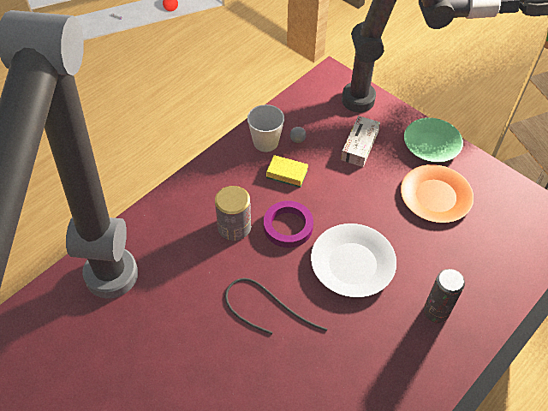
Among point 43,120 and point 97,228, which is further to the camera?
point 97,228

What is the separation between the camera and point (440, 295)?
48.02 inches

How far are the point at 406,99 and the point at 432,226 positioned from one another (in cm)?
136.4

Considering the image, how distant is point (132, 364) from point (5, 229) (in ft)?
1.681

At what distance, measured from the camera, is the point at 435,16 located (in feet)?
4.680

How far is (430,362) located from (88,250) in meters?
0.689

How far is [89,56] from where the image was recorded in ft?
9.316

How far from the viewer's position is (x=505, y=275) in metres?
1.370

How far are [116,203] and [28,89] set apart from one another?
1.539 meters

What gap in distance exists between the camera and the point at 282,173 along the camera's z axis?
58.79 inches

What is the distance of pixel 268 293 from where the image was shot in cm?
133.6

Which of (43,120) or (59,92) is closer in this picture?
(43,120)

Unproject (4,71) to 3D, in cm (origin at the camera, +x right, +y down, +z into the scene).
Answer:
(-116.0, -57.7, 277.9)

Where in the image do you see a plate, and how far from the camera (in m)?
(354, 260), 1.383 m

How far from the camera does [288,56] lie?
9.338 feet

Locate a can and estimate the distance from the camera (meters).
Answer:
(233,212), 1.327 meters

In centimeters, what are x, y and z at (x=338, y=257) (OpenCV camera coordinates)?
(13.9, 11.1, 138.8)

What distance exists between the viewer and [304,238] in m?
1.396

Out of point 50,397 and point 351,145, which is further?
point 351,145
